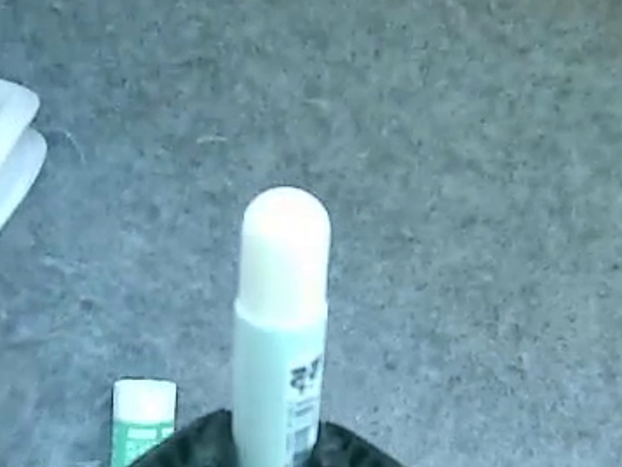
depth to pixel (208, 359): 10.4 in.
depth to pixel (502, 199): 10.8 in.
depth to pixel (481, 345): 10.5 in.
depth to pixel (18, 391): 10.3 in.
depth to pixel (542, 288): 10.7 in.
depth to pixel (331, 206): 10.7 in.
